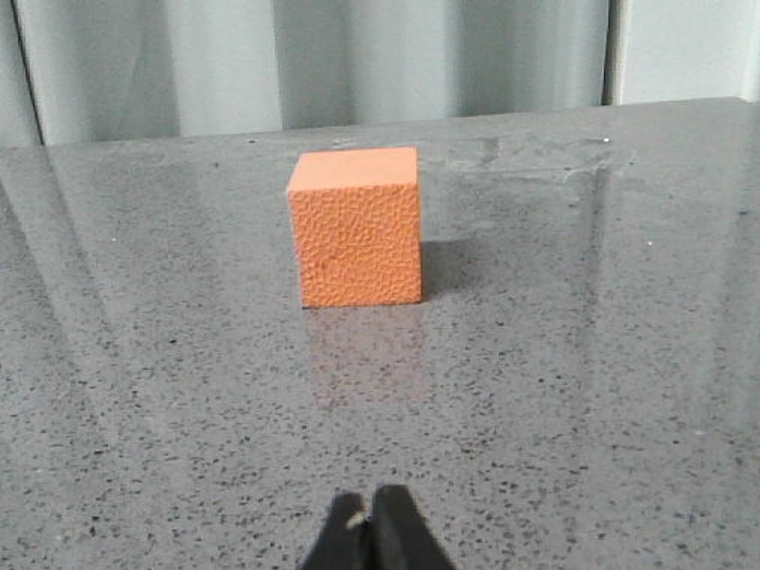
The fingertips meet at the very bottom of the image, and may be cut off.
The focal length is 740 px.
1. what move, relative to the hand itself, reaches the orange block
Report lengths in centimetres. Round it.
1 centimeter to the left; 0 centimeters up; 24 centimeters forward.
